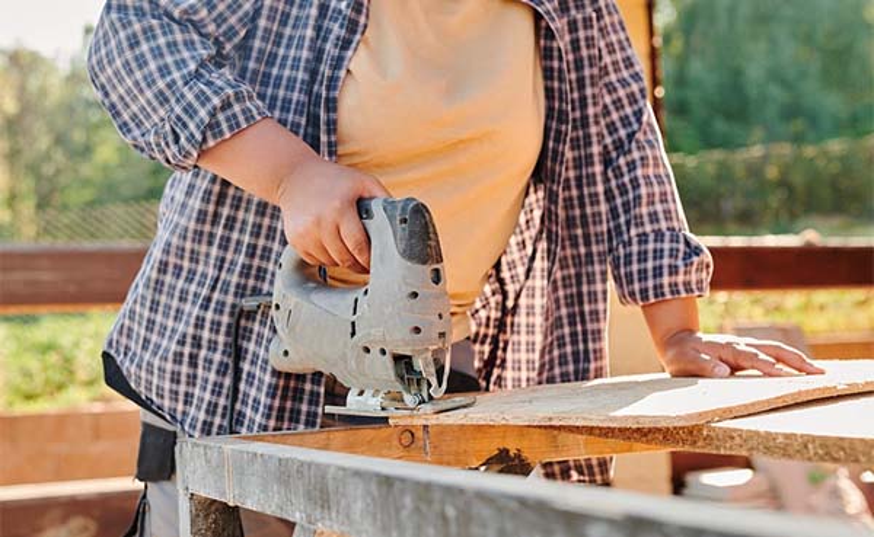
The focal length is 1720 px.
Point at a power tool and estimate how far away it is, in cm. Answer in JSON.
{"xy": [372, 317], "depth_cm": 158.2}
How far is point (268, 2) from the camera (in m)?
1.839
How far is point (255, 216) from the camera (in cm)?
182.6
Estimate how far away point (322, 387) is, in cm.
180.6
